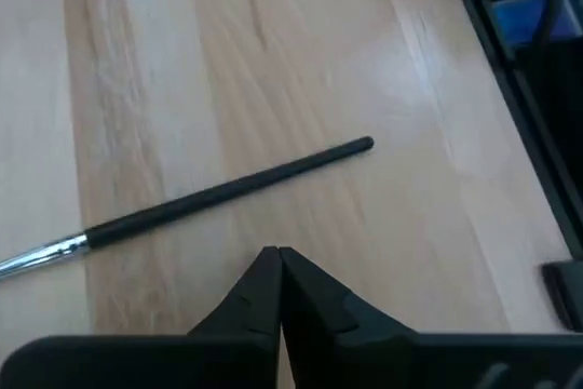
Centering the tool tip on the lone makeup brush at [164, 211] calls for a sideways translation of 3.4 centimetres to the left.
